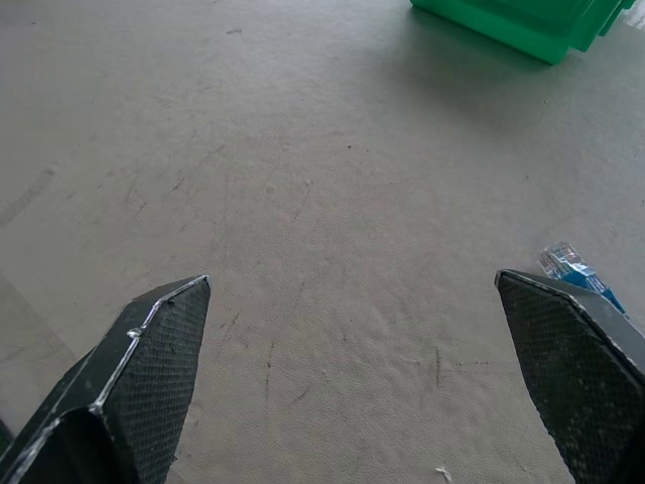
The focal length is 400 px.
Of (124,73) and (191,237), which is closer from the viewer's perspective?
(191,237)

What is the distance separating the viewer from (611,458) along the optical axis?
61mm

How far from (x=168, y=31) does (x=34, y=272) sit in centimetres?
15.9

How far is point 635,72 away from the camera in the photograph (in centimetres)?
21.8

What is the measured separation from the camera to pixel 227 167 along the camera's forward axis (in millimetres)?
170

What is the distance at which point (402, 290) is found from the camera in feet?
0.459

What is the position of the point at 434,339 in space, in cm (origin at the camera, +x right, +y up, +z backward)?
(3.9, -3.2, -13.0)

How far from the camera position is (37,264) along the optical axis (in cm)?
14.0

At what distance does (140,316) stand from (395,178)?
12.4 centimetres

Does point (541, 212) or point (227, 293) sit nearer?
point (227, 293)

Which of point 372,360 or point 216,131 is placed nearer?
point 372,360

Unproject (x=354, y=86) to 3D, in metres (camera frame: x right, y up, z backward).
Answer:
(0.019, 0.080, -0.205)

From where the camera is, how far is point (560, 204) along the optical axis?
163mm

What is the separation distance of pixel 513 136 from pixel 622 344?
14.7 centimetres

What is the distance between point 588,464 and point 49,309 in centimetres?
14.9

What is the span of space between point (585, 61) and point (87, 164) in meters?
0.268

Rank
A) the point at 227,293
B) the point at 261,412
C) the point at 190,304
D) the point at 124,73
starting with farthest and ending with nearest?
1. the point at 124,73
2. the point at 227,293
3. the point at 261,412
4. the point at 190,304

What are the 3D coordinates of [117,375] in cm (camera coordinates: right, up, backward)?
(-3.0, -2.0, -6.0)

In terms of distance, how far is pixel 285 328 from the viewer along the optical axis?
0.130 metres

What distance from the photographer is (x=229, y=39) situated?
0.736 ft

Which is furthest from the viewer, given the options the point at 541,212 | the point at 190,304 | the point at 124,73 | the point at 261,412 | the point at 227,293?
the point at 124,73

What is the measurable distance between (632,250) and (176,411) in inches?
6.59

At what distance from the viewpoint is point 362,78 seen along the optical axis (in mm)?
209
